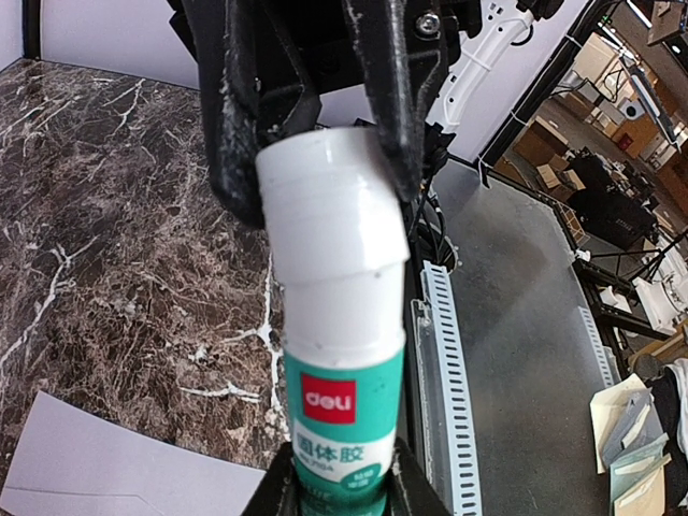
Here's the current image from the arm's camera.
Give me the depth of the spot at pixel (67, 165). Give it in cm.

37.1 centimetres

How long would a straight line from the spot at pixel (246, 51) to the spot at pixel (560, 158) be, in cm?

384.3 centimetres

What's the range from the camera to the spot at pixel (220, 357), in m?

0.317 metres

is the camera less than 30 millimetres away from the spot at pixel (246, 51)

nope

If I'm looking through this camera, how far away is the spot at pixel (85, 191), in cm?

36.2 centimetres

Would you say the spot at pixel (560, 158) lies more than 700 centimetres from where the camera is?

nope

